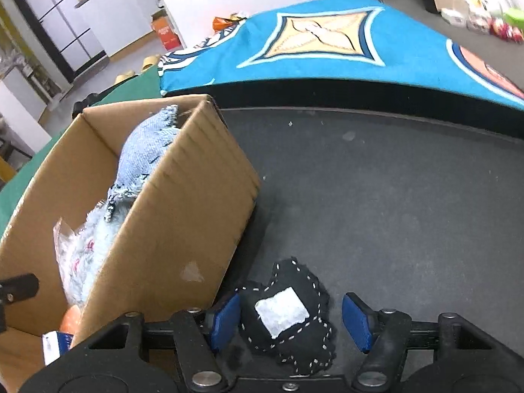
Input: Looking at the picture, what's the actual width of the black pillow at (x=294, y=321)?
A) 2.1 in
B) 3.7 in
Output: A)
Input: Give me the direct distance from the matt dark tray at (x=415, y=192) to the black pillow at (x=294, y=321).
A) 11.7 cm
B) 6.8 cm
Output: A)
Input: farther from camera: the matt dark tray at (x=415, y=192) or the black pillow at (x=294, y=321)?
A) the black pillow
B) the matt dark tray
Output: B)
